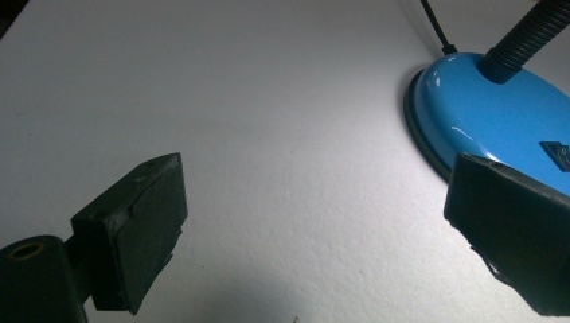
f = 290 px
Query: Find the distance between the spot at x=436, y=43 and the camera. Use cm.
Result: Looks like 27.3 centimeters.
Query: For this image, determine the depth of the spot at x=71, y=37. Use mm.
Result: About 174 millimeters.
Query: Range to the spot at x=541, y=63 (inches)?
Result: The camera is 12.0 inches from the spot at x=541, y=63.
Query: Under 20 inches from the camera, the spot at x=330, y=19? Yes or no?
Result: Yes.
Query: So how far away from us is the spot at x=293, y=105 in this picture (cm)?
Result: 18.2 centimeters.
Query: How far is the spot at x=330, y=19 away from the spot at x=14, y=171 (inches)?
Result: The distance is about 9.5 inches.
